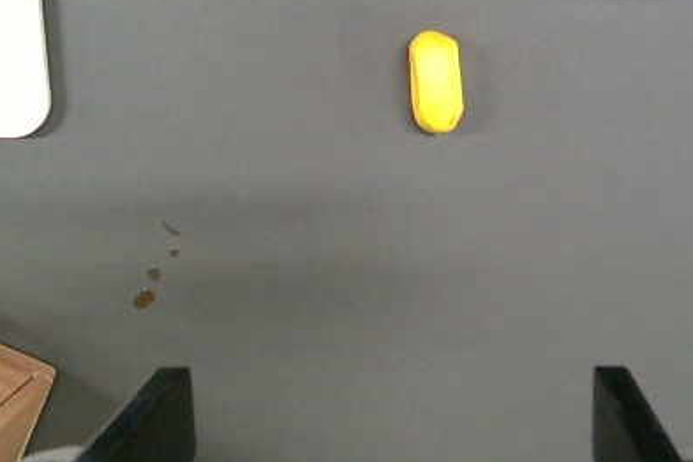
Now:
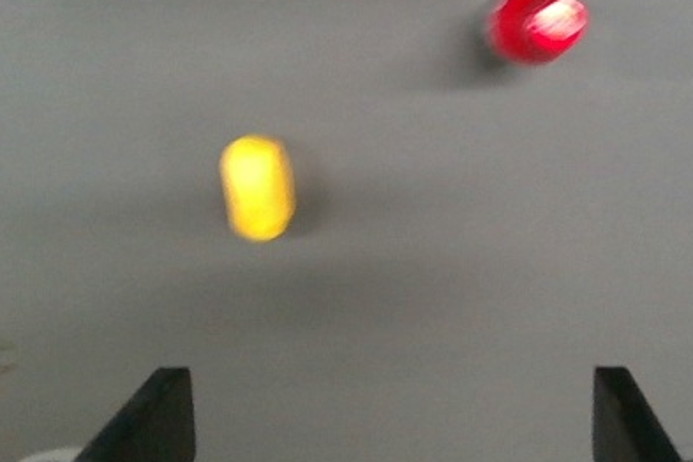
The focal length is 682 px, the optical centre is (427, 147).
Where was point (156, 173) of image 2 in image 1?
[334, 65]
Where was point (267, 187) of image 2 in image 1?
[454, 77]
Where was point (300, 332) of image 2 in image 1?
[460, 226]
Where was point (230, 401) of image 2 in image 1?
[387, 291]
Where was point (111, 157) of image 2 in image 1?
[293, 48]
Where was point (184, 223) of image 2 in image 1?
[358, 115]
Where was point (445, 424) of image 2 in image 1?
[590, 321]
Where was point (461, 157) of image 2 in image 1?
[628, 61]
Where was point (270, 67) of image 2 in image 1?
out of view
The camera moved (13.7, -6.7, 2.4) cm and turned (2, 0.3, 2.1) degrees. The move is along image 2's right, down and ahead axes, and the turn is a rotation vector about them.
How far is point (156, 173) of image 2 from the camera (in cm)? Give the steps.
Match in image 1: (334, 65)
Lens distortion: small
Without the rotation = (334, 65) rotated by (-2, -0.3, -2.1) degrees = (328, 93)
Shift in x = 328 - 156 = 172 px
Pixels from centre = 328 - 427 = -99 px
Depth = (focal length * move right - pixels from centre * move ahead) / shift = (682 * 13.7 - (-99) * 2.4) / 172 = (9343.4 - (-237.6)) / 172 = 9581 / 172 = 55.7 cm
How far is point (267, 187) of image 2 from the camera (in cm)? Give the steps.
Match in image 1: (454, 77)
Lens distortion: small
Without the rotation = (454, 77) rotated by (-2, -0.3, -2.1) degrees = (448, 100)
Shift in x = 448 - 267 = 181 px
Pixels from centre = 448 - 427 = 21 px
Depth = (focal length * move right - pixels from centre * move ahead) / shift = (682 * 13.7 - 21 * 2.4) / 181 = (9343.4 - 50.4) / 181 = 9293 / 181 = 51.3 cm
